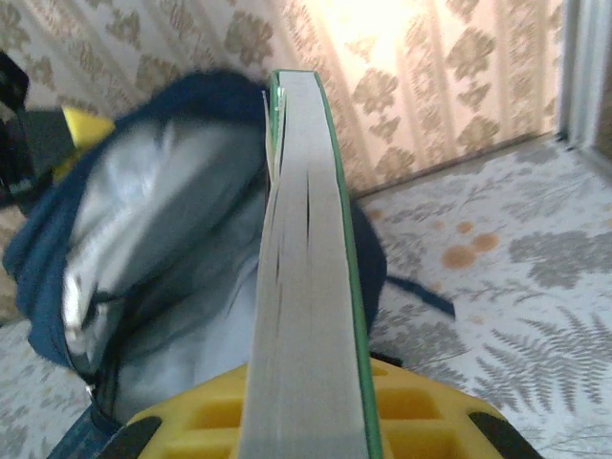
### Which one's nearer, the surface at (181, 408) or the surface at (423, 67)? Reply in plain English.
The surface at (181, 408) is closer to the camera.

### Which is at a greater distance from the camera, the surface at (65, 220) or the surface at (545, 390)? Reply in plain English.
The more distant is the surface at (545, 390).

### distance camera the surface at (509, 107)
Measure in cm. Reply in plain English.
58.8 cm, roughly.

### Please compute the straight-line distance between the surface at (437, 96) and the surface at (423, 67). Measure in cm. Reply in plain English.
5.3 cm

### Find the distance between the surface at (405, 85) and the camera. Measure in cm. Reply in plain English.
Roughly 55.4 cm.

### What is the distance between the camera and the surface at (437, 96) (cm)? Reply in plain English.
It's roughly 56.7 cm from the lens.

